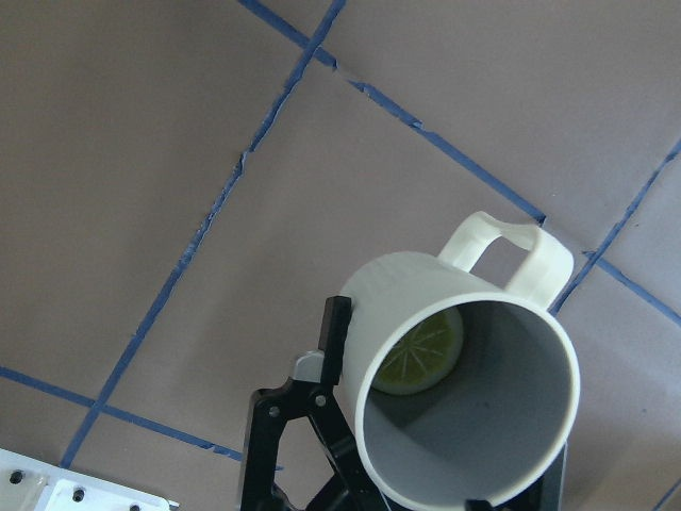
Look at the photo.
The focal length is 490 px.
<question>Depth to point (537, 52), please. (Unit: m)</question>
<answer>0.476 meters</answer>
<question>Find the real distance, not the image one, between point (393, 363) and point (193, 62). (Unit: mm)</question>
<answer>306 millimeters</answer>
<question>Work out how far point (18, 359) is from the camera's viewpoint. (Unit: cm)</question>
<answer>45.7 centimeters</answer>
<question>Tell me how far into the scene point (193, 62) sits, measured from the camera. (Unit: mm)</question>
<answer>412 millimeters</answer>
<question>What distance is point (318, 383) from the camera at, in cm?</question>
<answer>20.9 centimeters</answer>
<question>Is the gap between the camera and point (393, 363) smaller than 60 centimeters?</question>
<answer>Yes</answer>
